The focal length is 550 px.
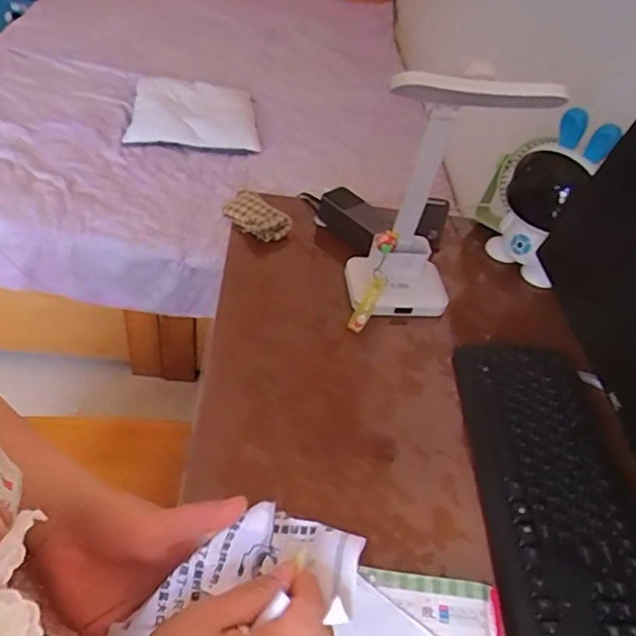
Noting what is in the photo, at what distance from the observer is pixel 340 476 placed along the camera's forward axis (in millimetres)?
608

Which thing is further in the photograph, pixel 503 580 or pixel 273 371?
pixel 273 371

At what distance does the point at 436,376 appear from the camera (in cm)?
72.8

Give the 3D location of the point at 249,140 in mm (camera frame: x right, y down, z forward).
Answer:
(-215, -552, 1720)

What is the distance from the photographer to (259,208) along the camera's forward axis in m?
0.914

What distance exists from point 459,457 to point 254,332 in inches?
11.88

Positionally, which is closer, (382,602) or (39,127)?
(382,602)

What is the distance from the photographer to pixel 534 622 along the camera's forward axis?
503mm

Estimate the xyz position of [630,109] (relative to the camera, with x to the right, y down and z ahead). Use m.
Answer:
(0.382, -0.254, 0.673)

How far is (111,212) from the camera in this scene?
1.360 m

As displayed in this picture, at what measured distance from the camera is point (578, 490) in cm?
59.1

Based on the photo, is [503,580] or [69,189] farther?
[69,189]

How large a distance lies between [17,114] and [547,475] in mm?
1750

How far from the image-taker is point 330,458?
0.622 m

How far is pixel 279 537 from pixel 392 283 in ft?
1.643

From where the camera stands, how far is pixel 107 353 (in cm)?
161.5

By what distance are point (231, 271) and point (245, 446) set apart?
0.321m

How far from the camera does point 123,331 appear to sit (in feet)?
5.031

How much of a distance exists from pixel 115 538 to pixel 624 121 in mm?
748

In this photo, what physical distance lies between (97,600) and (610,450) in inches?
21.57

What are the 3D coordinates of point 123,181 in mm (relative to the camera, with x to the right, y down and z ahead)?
(-532, -372, 1510)

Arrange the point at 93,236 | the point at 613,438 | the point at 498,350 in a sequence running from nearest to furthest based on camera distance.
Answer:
the point at 613,438
the point at 498,350
the point at 93,236

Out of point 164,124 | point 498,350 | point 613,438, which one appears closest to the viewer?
point 613,438
